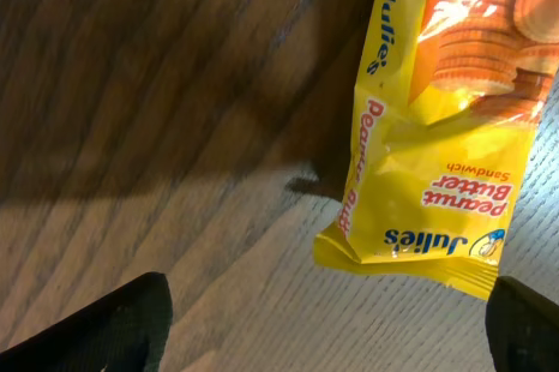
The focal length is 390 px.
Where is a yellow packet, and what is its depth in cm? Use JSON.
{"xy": [480, 4], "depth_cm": 8.4}
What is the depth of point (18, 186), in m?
0.117
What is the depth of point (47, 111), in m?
0.111
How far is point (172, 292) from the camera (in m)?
0.137
